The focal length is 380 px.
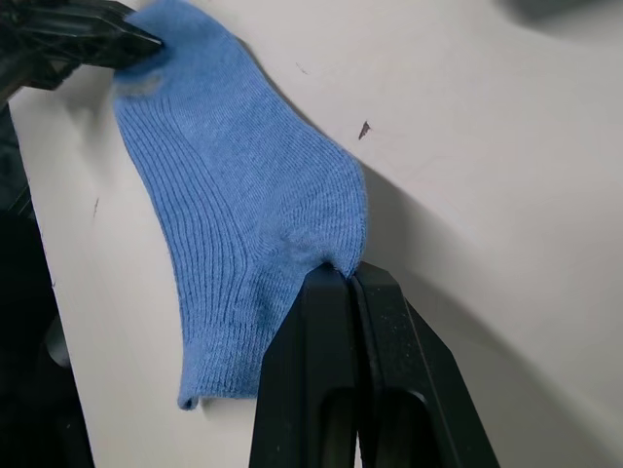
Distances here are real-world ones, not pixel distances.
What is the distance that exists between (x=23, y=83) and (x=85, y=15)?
6.1 cm

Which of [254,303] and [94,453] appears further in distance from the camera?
[94,453]

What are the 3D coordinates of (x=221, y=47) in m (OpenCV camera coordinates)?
(-0.042, -0.088, 0.179)

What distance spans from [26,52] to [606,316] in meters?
0.28

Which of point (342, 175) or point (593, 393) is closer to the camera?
point (593, 393)

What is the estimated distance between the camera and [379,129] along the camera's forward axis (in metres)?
0.13

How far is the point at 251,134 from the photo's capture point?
149mm

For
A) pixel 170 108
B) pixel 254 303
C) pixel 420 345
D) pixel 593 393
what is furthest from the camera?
pixel 170 108

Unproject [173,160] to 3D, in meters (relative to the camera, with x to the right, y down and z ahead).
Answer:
(-0.062, -0.033, 0.170)

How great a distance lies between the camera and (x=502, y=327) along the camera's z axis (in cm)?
9.6

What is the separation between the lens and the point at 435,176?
0.12 m

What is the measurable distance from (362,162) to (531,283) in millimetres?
61

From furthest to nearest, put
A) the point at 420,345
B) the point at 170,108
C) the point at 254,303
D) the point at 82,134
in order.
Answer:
the point at 82,134 → the point at 170,108 → the point at 254,303 → the point at 420,345

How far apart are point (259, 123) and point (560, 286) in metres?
0.11

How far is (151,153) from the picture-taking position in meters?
0.18

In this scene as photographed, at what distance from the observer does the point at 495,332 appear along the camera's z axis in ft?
0.32

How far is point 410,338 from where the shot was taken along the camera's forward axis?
6.4 cm

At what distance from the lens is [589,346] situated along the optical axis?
0.09 m

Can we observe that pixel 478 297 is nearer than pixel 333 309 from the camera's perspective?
No

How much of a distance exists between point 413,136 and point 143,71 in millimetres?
160

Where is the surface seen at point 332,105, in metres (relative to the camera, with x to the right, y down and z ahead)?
(0.008, -0.047, 0.140)

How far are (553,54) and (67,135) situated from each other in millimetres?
261

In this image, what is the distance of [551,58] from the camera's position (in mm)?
111
